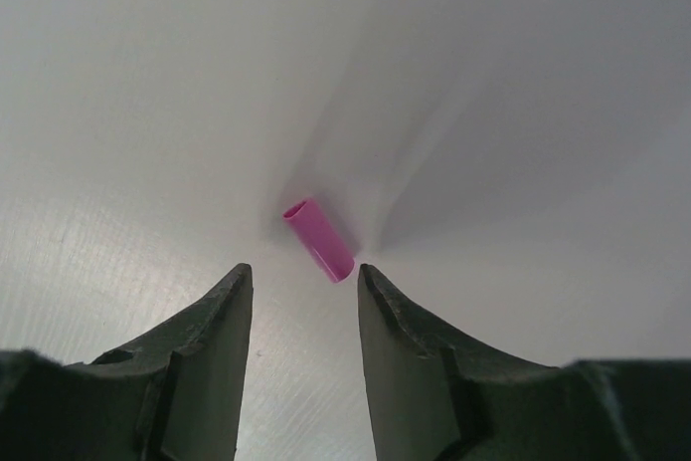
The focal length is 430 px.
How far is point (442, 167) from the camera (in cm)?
14.8
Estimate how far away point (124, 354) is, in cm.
7.5
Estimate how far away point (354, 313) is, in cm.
17.3
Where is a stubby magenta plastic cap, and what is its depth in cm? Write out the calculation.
Position in the image: (304, 217)
Edges: (295, 205), (348, 275)
Size in the image = √((348 − 295)² + (275 − 205)²) = 88 px
Actual size ≈ 3.3 cm
Depth = focal length × actual size ÷ size in the image = 430 × 3.3 ÷ 88 = 16.1 cm
